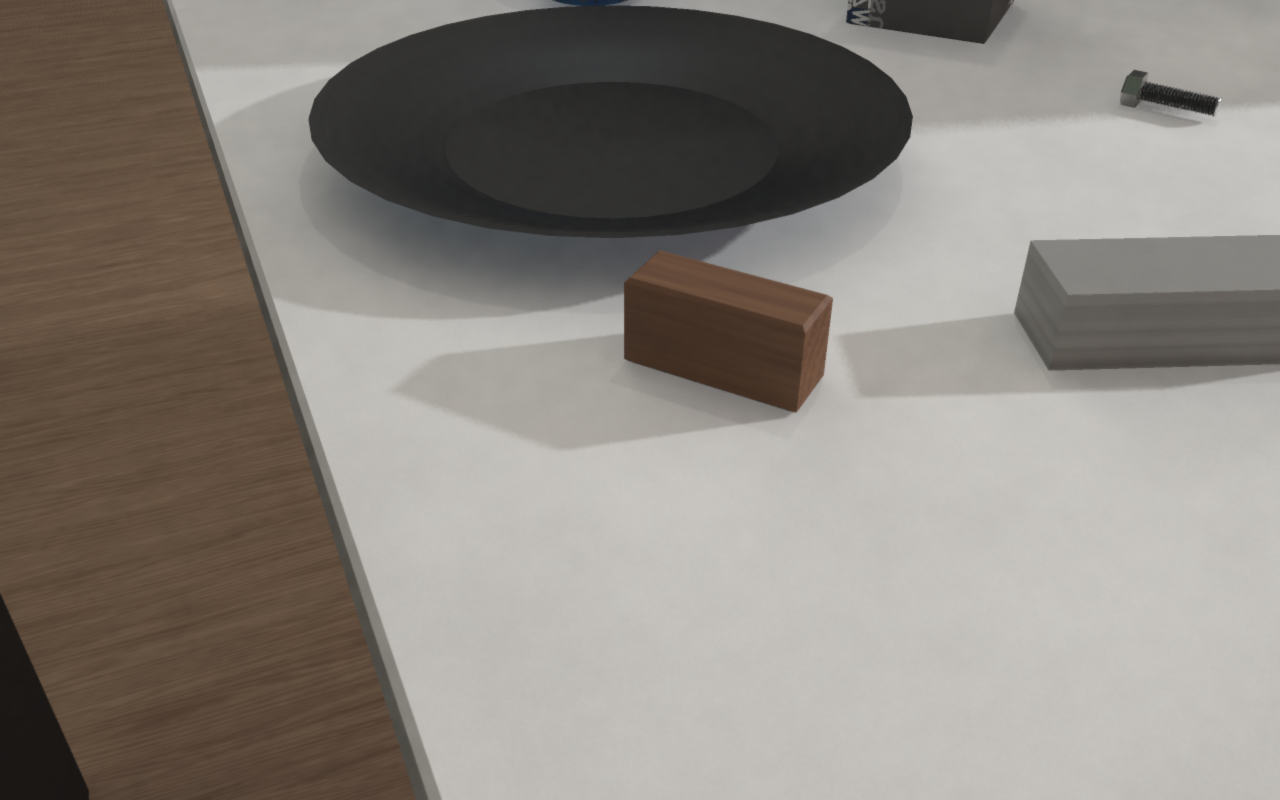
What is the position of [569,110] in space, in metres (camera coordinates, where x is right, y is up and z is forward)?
(-0.027, 0.112, 0.449)

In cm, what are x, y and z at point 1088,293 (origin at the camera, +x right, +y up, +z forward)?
(11.6, 2.8, 30.0)

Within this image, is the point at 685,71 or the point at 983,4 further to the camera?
the point at 983,4

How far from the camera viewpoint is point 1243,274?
1.013ft

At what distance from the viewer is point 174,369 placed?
5.513 ft

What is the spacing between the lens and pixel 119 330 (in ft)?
5.787

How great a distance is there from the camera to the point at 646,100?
45.8 cm

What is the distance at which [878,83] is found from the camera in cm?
43.1

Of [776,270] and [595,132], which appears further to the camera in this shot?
[595,132]

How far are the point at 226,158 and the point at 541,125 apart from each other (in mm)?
115

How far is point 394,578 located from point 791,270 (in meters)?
0.167

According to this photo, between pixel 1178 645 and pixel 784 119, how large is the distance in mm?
261

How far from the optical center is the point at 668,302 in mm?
297

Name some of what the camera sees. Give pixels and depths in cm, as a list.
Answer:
- block (727, 329): 29.2 cm
- plate (610, 121): 44.0 cm

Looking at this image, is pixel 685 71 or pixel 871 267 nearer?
pixel 871 267

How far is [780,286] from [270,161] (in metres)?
0.217

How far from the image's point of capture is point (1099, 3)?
22.63 inches

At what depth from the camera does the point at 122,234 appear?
2.013 meters
